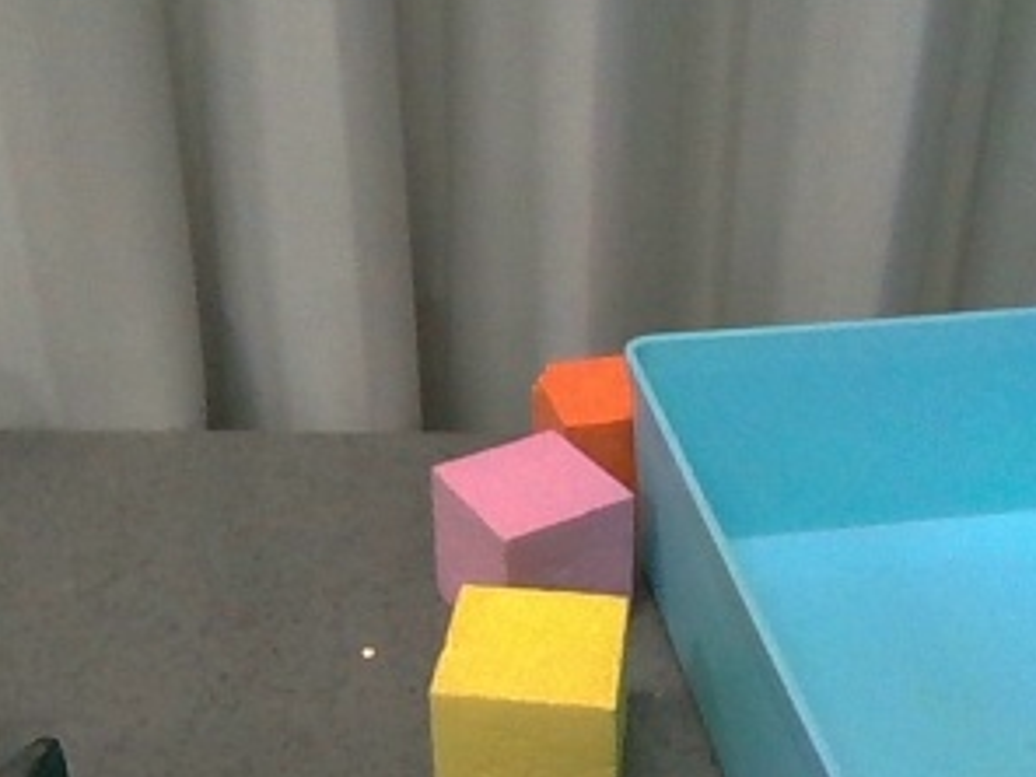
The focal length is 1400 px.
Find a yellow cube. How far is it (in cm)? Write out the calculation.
Location: (526, 691)
Edges: (430, 710), (622, 721)
Span in pixels = sqrt((622 - 430)^2 + (721 - 710)^2) = 192 px
Actual span ≈ 6.1 cm
Distance from the camera = focal length * actual span / span in pixels = 1400 * 6.1 / 192 = 44.5 cm
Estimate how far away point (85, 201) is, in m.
0.65
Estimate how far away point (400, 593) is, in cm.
59.1
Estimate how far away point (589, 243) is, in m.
0.68
